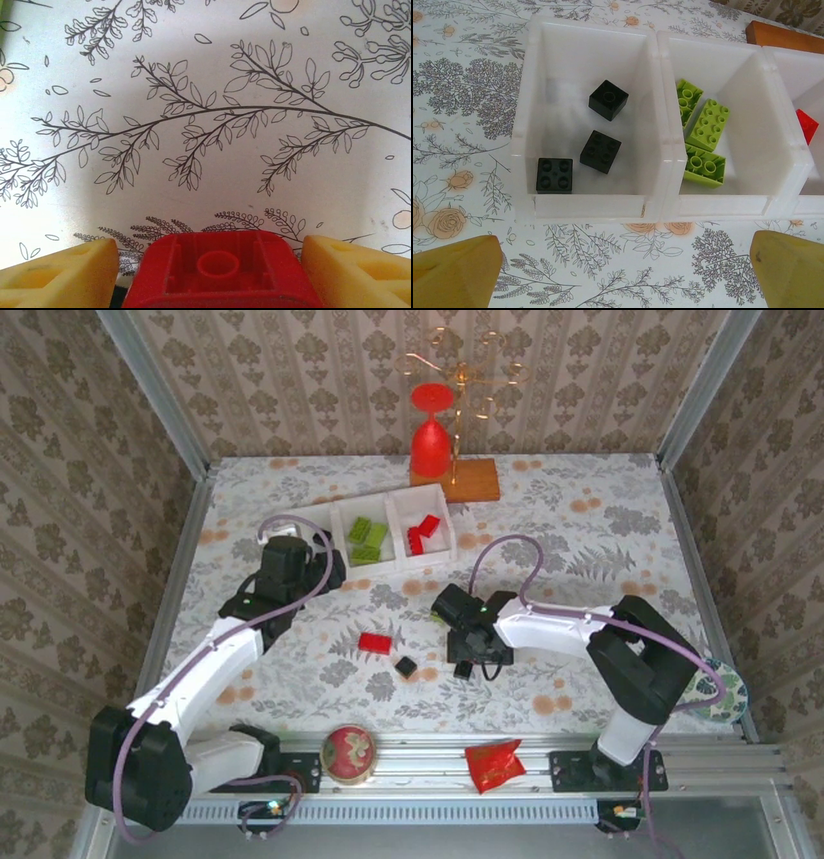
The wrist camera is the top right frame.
- How much more must the gripper move forward for its fingers to be level with the red lego at <806, 125>?
- 9.0 in.
- distance left right from fingers to the red lego at <806, 125>?
- 9.2 in to the right.
